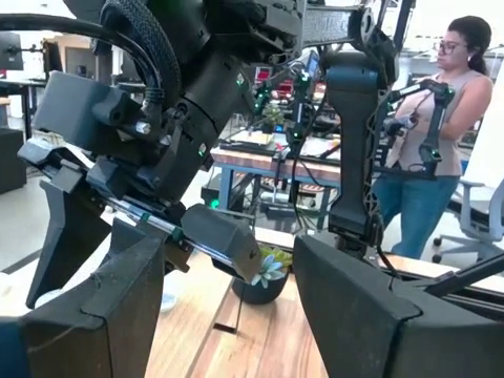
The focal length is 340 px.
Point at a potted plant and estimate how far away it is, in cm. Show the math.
Location: (259, 292)
Endpoints: (245, 303), (284, 251)
Size in the image = √((284 − 245)² + (303 − 251)²) = 65 px
Actual size ≈ 10.3 cm
Depth = focal length × actual size ÷ size in the image = 340 × 10.3 ÷ 65 = 53.9 cm
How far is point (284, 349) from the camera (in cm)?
47.0
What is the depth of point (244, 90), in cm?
23.4
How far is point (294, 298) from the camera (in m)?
0.59
